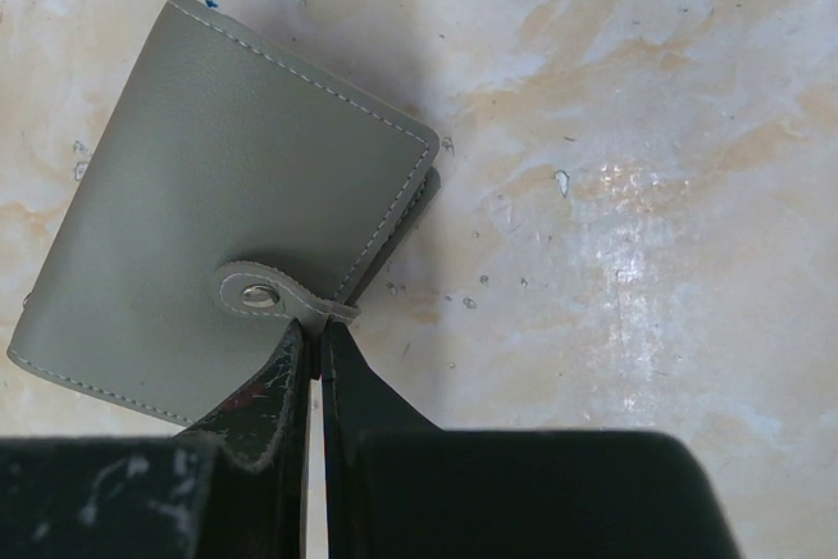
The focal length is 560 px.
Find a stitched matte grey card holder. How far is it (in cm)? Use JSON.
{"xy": [259, 183], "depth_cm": 13.4}
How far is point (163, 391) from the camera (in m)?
0.150
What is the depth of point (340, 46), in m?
0.147
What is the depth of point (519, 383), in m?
0.150
